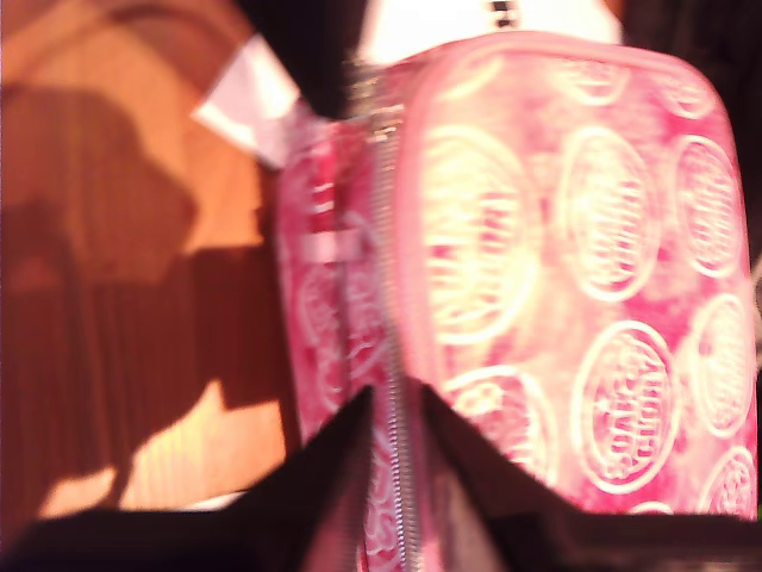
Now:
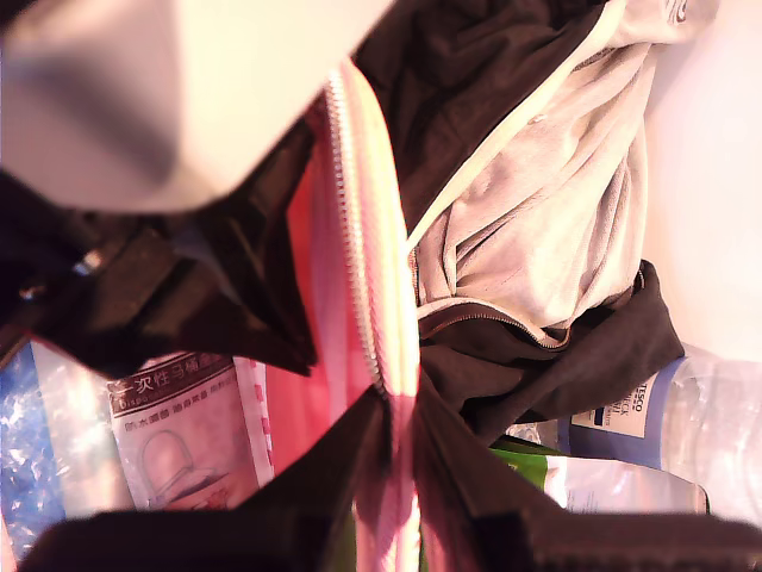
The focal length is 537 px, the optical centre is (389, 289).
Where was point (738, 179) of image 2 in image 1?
out of view
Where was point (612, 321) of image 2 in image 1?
out of view
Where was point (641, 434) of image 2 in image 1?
out of view
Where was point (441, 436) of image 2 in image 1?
on the gripper
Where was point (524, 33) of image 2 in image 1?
out of view
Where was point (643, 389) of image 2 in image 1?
out of view
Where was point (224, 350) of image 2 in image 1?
moved
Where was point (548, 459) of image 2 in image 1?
out of view
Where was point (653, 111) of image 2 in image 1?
out of view
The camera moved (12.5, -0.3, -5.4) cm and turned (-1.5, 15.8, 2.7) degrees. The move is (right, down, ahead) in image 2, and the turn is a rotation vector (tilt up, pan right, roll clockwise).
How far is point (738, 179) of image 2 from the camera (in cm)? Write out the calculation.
Same point in image 1: out of view, so can't triangulate
Depth by eye ≈ 52.8 cm
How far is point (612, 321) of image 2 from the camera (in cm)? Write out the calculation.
Same point in image 1: out of view, so can't triangulate
Depth by eye ≈ 48.1 cm
